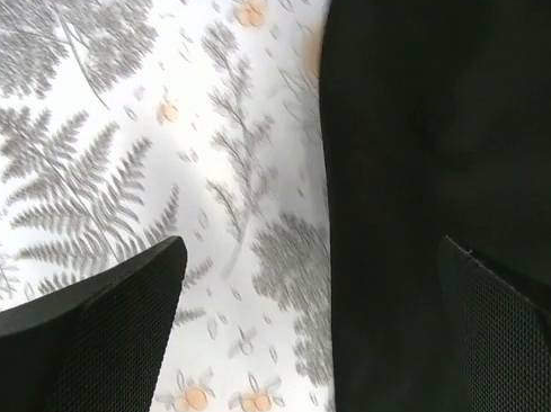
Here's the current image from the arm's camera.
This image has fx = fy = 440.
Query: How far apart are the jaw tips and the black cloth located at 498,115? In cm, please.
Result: 13 cm
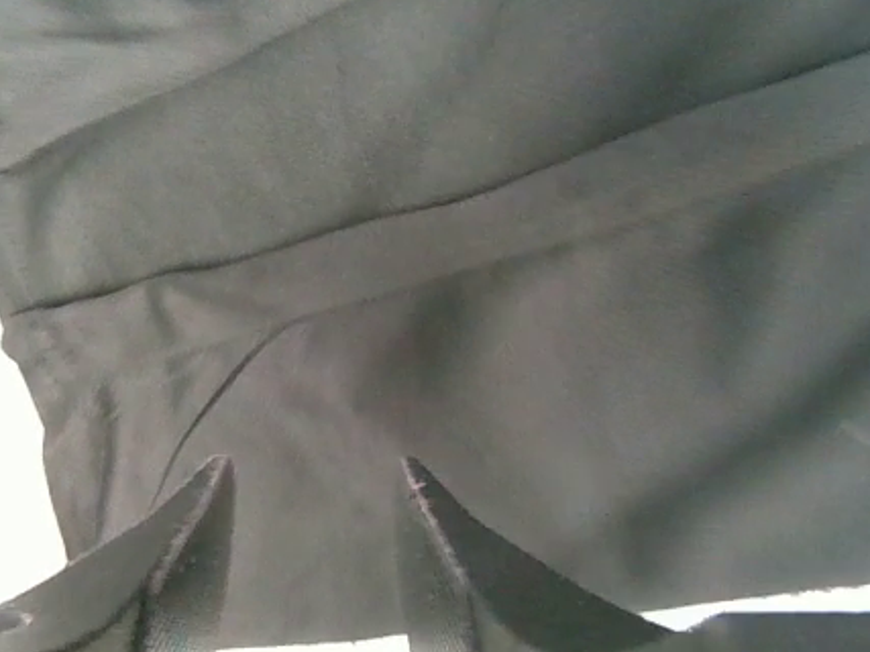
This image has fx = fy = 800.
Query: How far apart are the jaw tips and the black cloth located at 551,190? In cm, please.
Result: 7 cm
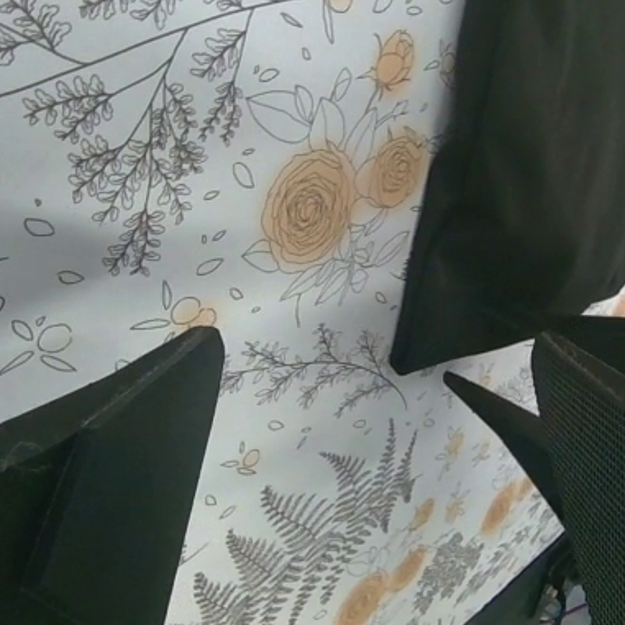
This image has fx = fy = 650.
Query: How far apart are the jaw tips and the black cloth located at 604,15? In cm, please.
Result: 19 cm
